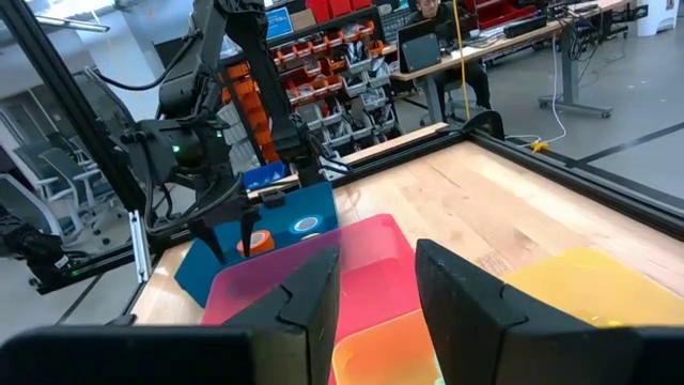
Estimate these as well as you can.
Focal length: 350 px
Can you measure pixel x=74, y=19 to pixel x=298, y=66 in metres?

It comes to 3.76 m.

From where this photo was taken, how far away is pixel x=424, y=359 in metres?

0.32 m.

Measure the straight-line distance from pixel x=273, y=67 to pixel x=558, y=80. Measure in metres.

roughly 3.46 m

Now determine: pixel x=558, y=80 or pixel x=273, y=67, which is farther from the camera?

Pixel x=558, y=80 lies farther out.

